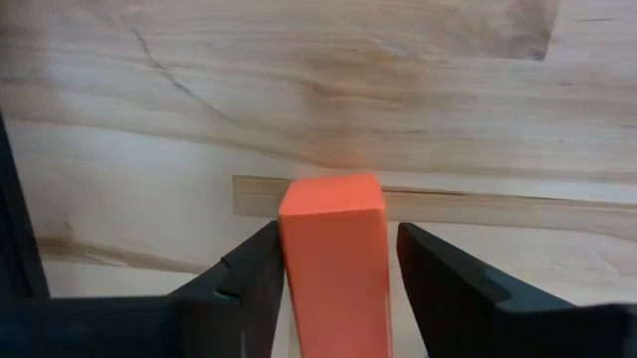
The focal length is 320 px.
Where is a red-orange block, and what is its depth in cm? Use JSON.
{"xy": [332, 222], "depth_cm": 9.0}
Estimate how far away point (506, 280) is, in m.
0.07
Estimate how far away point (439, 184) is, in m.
0.11
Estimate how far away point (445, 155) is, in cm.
11.0
